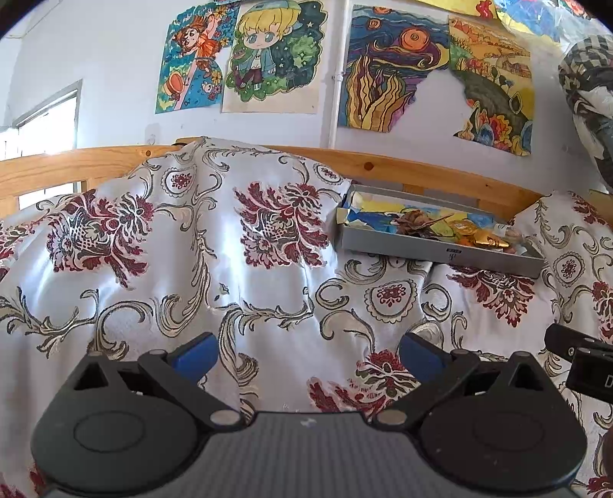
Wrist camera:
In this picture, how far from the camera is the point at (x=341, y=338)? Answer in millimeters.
294
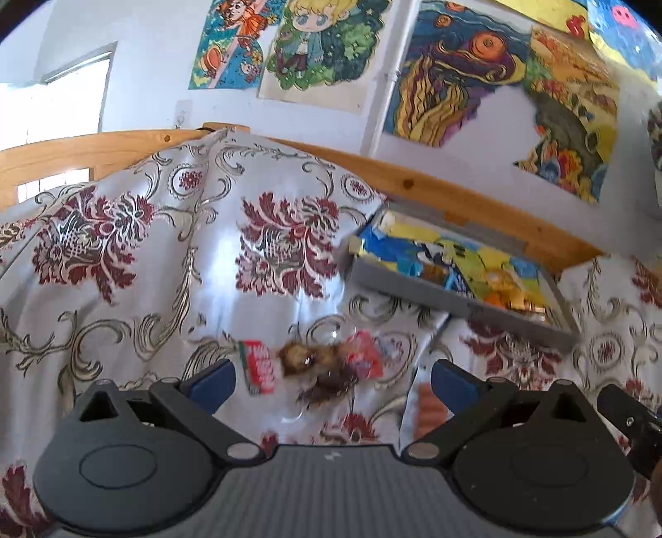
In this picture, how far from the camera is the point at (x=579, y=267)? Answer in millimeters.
441
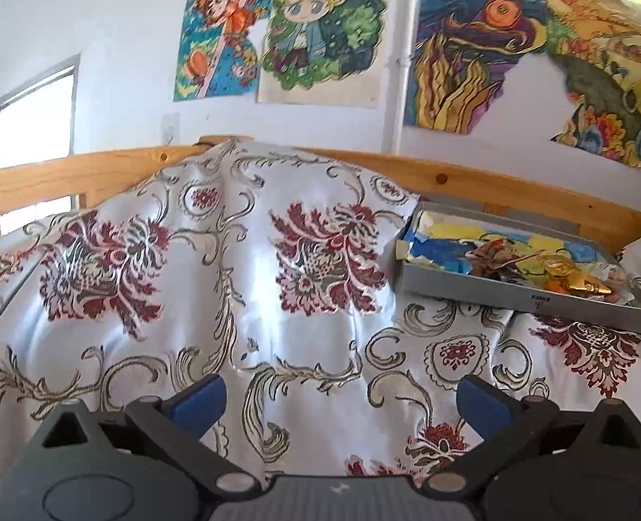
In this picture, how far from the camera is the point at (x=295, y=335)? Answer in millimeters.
338
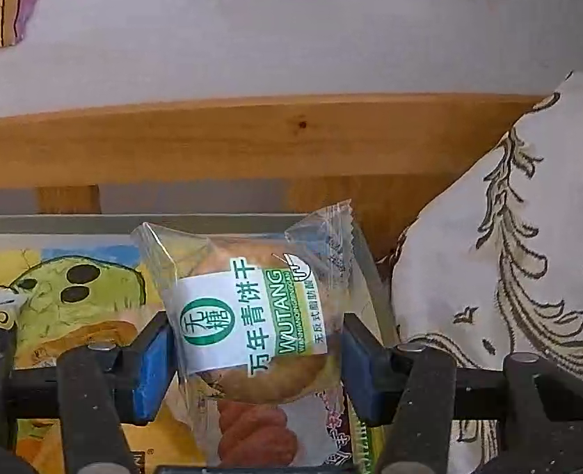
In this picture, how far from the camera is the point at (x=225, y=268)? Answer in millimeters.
128
